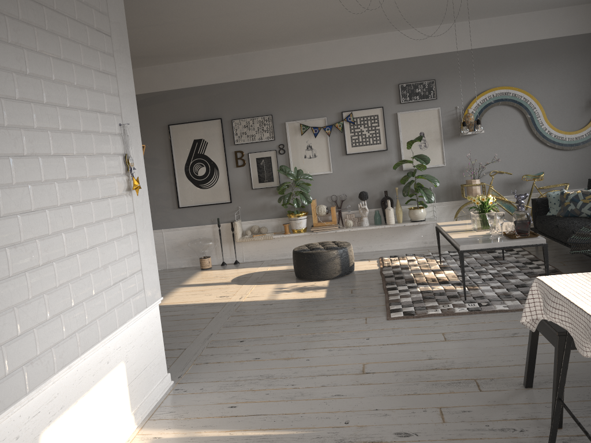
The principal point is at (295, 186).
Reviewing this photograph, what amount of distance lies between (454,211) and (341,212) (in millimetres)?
1549

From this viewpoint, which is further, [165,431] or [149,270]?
[149,270]

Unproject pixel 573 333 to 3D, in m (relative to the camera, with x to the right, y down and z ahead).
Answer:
(1.02, 0.54, 1.88)

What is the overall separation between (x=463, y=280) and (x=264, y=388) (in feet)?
6.94

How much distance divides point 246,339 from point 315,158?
11.7ft

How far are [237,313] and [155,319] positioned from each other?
5.42 feet

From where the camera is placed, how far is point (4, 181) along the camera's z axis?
2.04 metres

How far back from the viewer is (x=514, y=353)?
3325mm

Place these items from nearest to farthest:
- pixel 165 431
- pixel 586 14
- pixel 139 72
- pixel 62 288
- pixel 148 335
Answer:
pixel 62 288, pixel 165 431, pixel 148 335, pixel 586 14, pixel 139 72

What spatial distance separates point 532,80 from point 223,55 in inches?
167

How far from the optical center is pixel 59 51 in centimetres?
252

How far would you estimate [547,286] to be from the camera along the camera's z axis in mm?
2089

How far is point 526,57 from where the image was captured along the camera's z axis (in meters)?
6.80

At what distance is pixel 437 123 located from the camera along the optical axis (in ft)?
22.9

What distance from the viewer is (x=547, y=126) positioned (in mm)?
6789

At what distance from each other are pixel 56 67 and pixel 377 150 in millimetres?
5177

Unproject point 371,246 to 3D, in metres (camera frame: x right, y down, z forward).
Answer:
(1.07, 0.84, 7.22)

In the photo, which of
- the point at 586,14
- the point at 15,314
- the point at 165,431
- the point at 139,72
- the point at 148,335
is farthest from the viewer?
the point at 139,72

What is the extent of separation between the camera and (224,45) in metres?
6.69

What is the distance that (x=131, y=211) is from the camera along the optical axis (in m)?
3.12

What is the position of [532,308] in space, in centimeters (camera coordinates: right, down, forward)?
(103, 53, 223)

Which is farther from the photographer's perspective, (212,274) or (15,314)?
(212,274)
